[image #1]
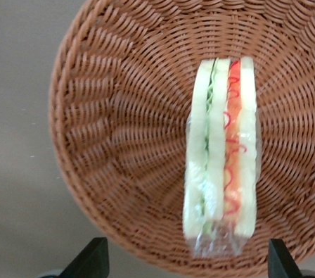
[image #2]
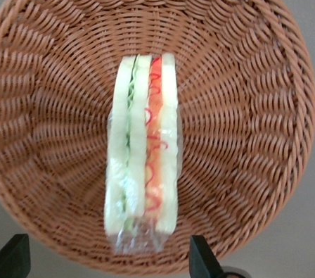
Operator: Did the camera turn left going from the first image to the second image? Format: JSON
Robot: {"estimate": "no"}
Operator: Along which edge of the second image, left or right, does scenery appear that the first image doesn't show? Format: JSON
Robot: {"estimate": "right"}
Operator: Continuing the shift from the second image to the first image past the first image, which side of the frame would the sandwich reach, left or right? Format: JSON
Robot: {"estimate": "right"}
